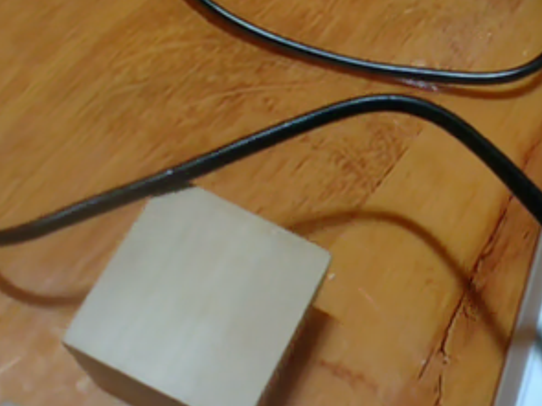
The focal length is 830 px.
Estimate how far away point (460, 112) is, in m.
0.280
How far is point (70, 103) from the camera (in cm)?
27.0
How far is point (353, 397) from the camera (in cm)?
24.4
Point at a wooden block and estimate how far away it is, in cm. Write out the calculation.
Pixel: (195, 305)
Edge pixels: (106, 266), (287, 356)
Span in the image = √((287 − 106)² + (356 − 266)²) = 202 px
True span ≈ 4.9 cm
Distance = focal length × true span / span in the image = 830 × 4.9 / 202 = 20.1 cm
